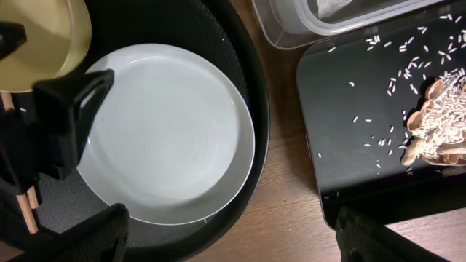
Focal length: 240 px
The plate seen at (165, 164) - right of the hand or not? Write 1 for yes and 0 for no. 0
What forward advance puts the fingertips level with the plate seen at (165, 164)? 14.7 centimeters
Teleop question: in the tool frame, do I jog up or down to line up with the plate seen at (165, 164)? down
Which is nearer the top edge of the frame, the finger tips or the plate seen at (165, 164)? the plate seen at (165, 164)
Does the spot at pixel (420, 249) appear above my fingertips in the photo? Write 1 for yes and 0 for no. 0
